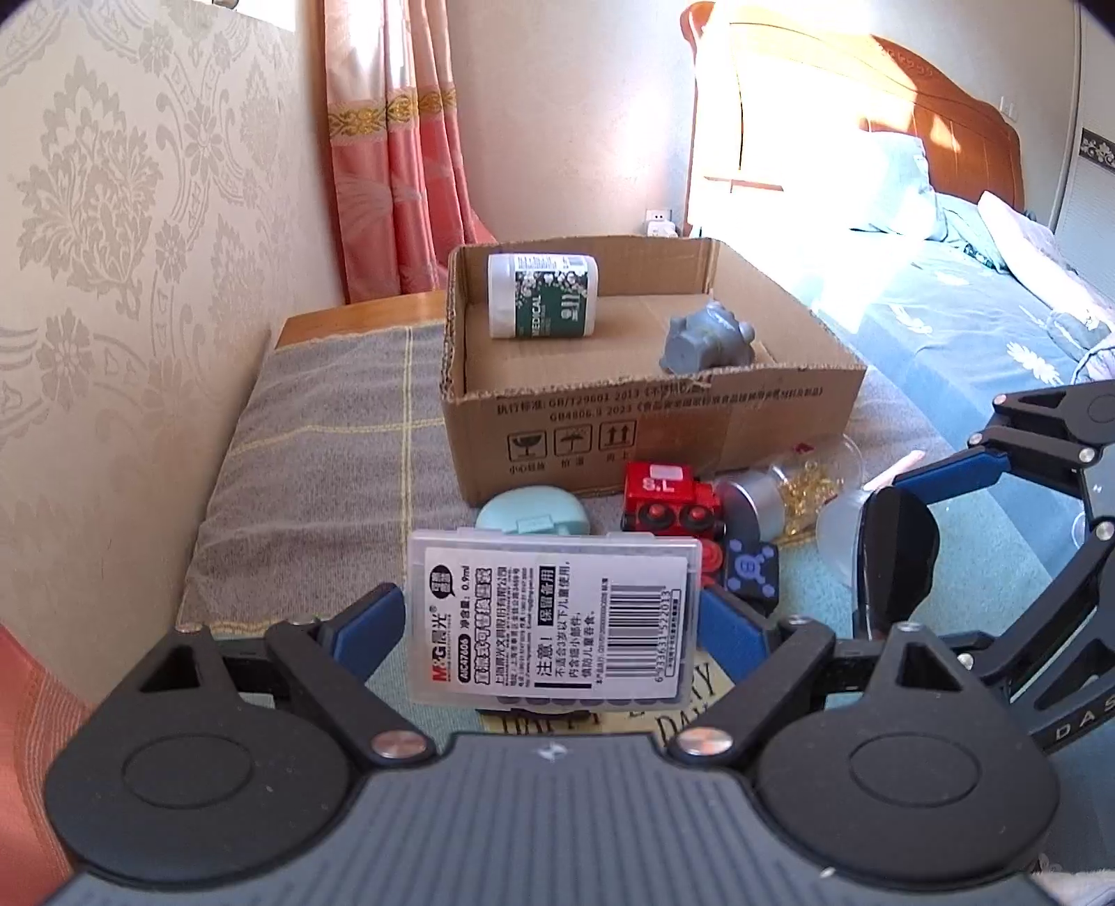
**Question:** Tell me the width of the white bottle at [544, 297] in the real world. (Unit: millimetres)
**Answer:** 83 millimetres.

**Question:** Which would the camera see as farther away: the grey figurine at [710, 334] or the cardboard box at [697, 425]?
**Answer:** The grey figurine.

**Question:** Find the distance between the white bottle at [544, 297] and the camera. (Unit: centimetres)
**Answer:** 37.7 centimetres.

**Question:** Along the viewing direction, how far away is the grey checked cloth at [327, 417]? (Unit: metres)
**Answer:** 0.350 metres.

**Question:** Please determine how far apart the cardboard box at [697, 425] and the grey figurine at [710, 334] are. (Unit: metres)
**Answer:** 0.089 metres.

